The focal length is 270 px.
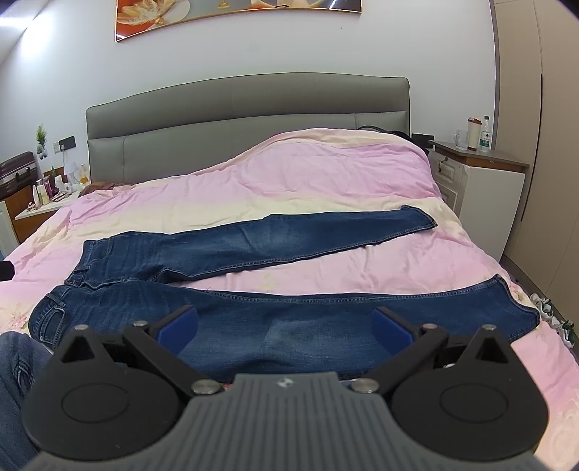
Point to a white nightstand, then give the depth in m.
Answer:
(481, 178), 1.154 m

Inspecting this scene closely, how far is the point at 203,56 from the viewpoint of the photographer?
118.8 centimetres

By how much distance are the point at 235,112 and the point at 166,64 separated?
581 millimetres

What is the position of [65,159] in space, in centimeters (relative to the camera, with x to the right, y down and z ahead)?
(-162.2, -60.2, 136.9)

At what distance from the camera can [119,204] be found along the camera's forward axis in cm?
92.7

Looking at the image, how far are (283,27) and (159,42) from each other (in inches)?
28.68

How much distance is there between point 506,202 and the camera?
1.255m

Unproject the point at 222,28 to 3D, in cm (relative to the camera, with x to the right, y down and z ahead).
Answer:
(-38.1, -119.7, 111.5)

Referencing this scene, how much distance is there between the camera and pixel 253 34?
3.767ft

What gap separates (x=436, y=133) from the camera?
1.454 m

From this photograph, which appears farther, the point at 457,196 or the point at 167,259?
the point at 457,196

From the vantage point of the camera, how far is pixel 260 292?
53.5 cm

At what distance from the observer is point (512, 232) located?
1.408 metres

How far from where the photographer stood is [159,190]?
1.000 m

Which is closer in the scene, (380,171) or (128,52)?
(380,171)

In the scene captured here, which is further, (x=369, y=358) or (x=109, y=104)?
(x=109, y=104)

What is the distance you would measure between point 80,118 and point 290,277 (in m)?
1.819

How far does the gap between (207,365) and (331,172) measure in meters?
0.798
